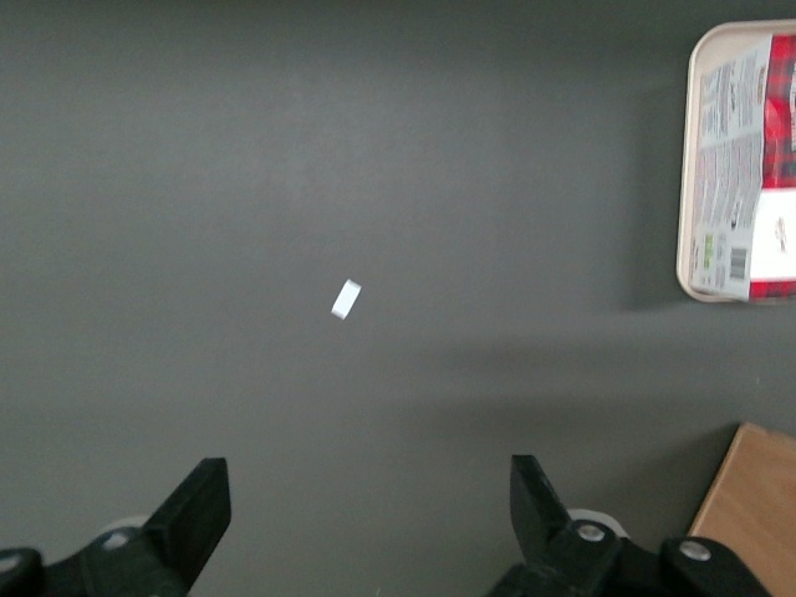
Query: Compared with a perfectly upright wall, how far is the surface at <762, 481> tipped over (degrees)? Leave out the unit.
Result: 3
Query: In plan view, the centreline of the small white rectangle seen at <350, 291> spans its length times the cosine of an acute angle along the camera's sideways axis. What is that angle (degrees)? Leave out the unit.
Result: 63
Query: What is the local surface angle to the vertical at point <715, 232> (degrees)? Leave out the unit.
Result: 1
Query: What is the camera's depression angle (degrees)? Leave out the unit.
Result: 82
